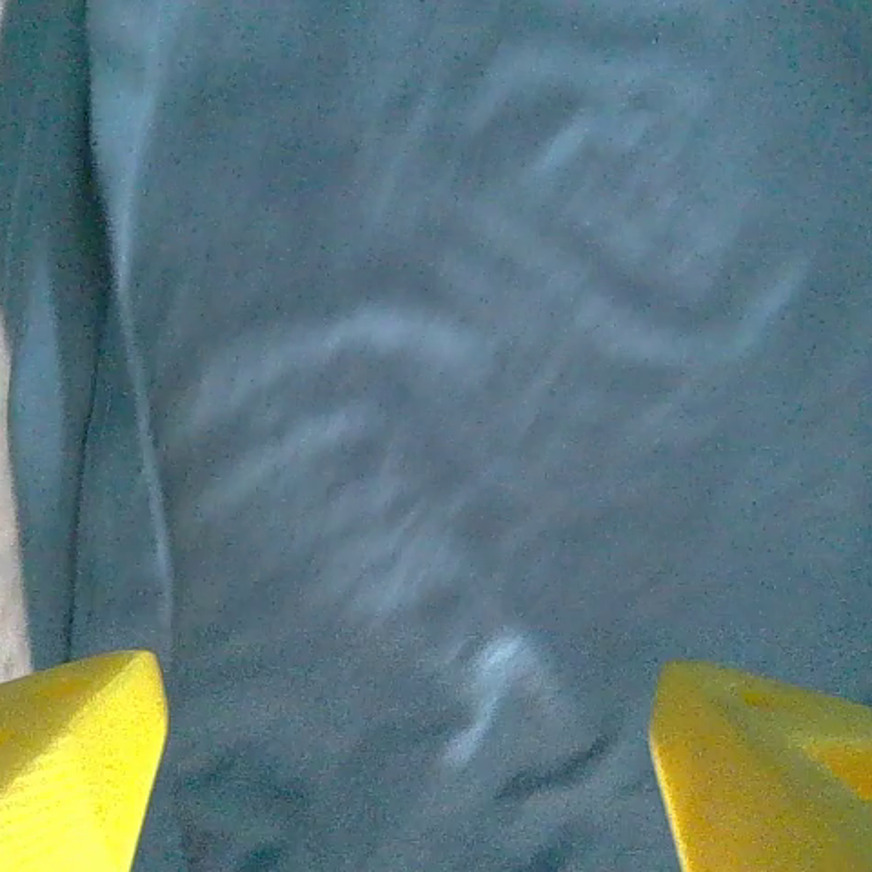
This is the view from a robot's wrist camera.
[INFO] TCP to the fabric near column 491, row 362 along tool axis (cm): 17
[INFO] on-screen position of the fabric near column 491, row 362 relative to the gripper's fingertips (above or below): above
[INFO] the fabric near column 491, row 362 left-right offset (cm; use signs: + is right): 3
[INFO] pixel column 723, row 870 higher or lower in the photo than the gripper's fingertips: lower
